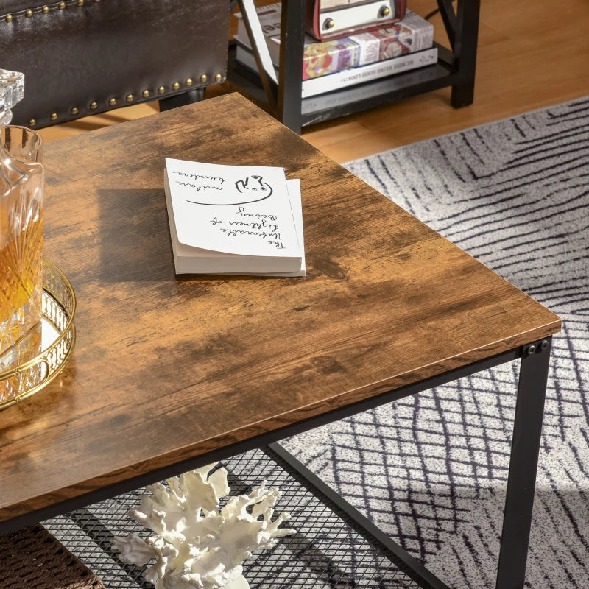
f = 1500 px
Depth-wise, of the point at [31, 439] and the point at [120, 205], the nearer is the point at [31, 439].
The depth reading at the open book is 4.9 ft.
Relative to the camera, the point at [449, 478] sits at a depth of 6.0 ft.
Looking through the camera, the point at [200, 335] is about 4.5 ft away.
